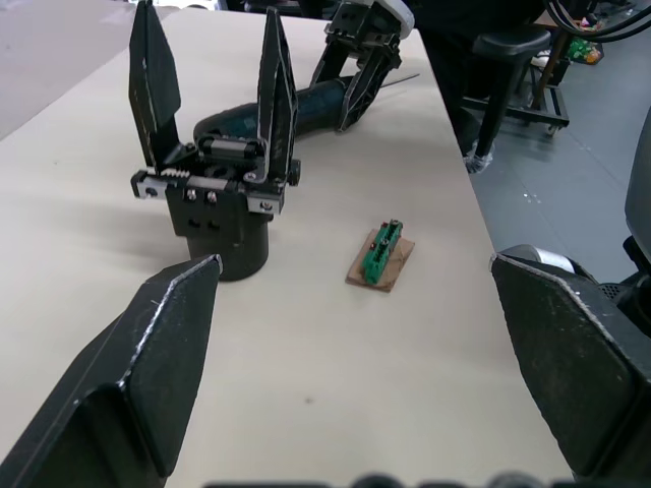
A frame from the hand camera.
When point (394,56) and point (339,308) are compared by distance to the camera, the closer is point (339,308).
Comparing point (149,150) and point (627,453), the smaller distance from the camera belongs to point (627,453).
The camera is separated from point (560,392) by 7.3 centimetres.
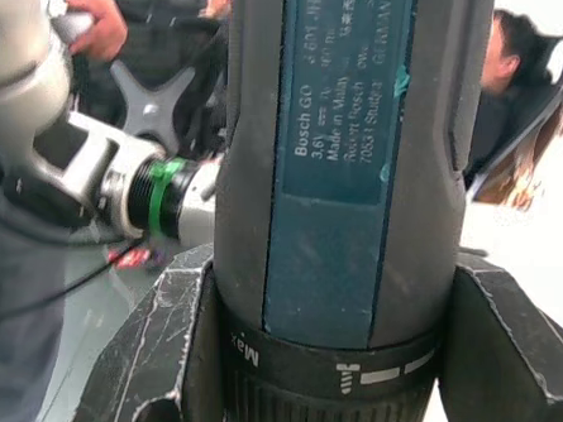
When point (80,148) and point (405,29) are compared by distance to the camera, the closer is point (405,29).
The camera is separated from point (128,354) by 6.4 centimetres.
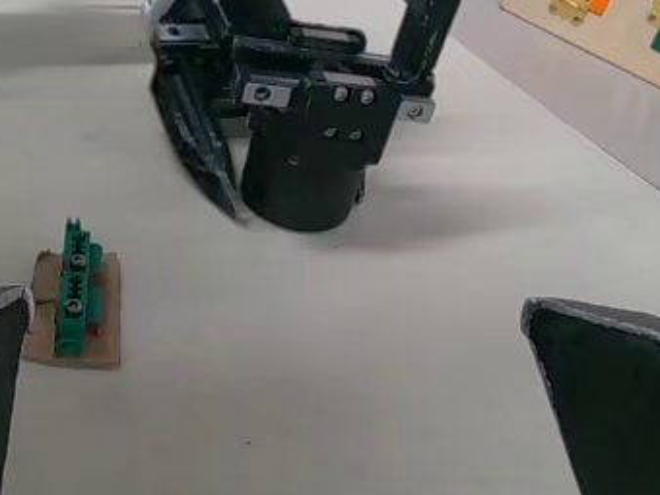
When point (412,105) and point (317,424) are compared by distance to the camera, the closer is point (317,424).
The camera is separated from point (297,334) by 25.5 centimetres.
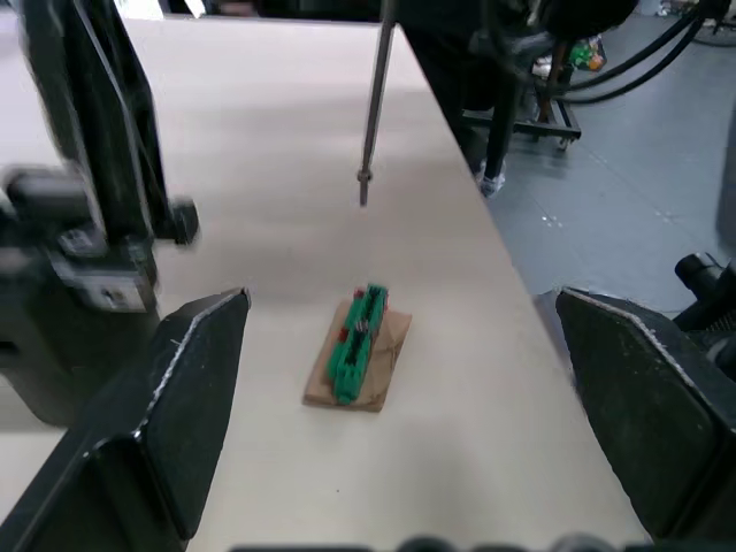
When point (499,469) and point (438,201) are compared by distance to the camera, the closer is point (499,469).
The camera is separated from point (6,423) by 14.8 centimetres.
